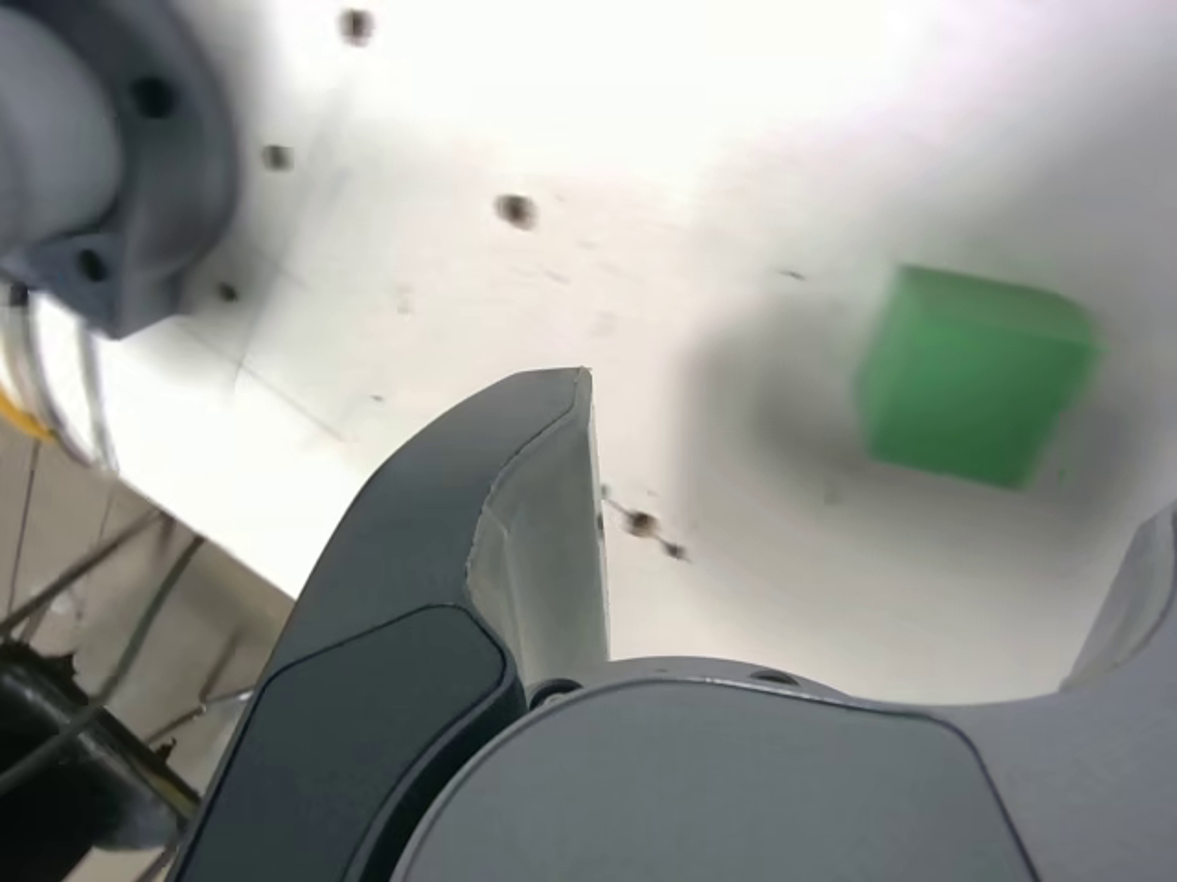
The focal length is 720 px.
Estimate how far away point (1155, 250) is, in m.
0.177
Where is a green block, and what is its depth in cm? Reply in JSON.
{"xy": [975, 366], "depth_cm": 16.5}
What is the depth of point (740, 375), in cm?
22.4
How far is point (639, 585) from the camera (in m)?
0.278
